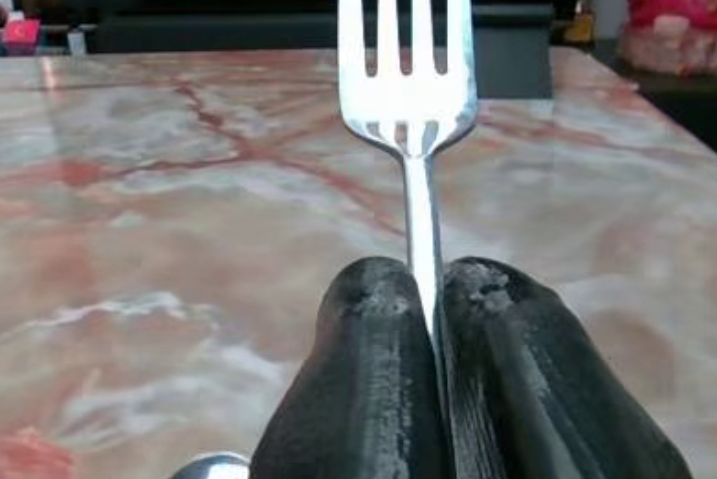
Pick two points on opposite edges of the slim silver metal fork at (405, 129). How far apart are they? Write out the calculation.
Actual size ≈ 2.1 cm
Edges: (351, 129), (470, 129)
Size in pixels = 470 − 351 = 119 px
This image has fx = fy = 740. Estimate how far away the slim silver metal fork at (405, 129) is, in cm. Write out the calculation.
Distance = focal length × actual size / size in pixels = 740 × 2.1 / 119 = 13.1 cm
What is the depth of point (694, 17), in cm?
122.6
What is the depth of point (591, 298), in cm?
30.0
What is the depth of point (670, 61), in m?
1.24
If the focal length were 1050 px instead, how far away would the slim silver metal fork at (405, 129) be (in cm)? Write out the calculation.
Distance = focal length × actual size / size in pixels = 1050 × 2.1 / 119 = 18.5 cm
